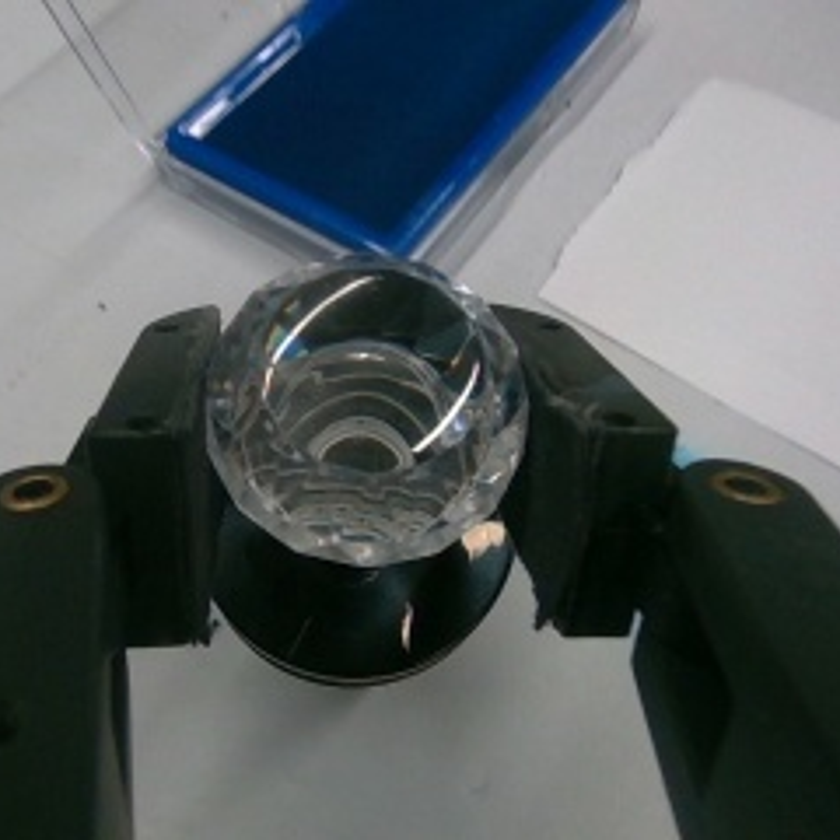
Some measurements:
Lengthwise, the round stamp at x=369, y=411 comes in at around six centimetres.
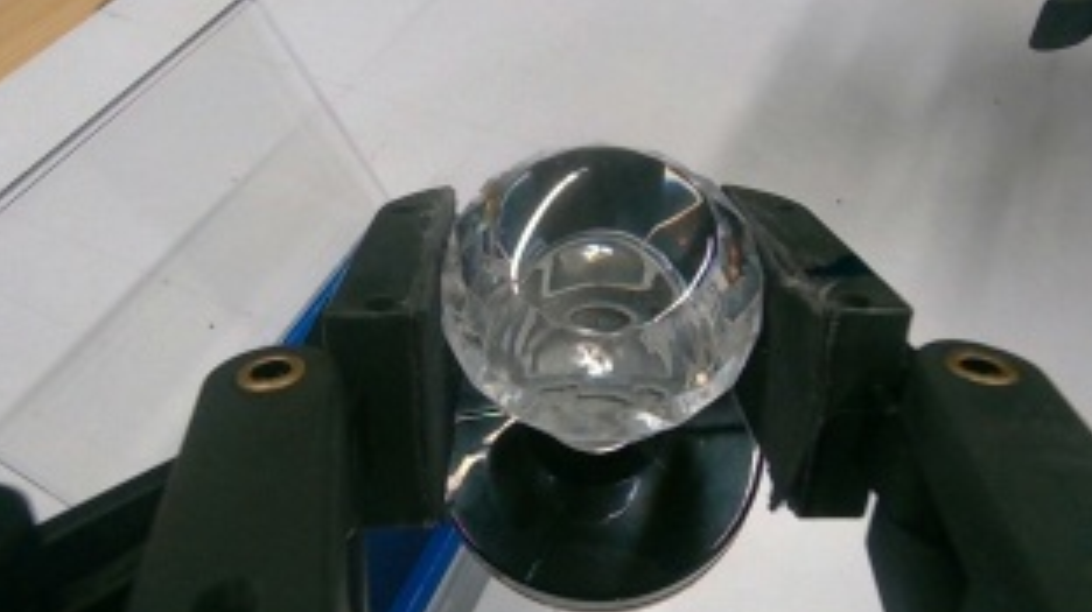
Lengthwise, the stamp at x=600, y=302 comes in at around six centimetres.
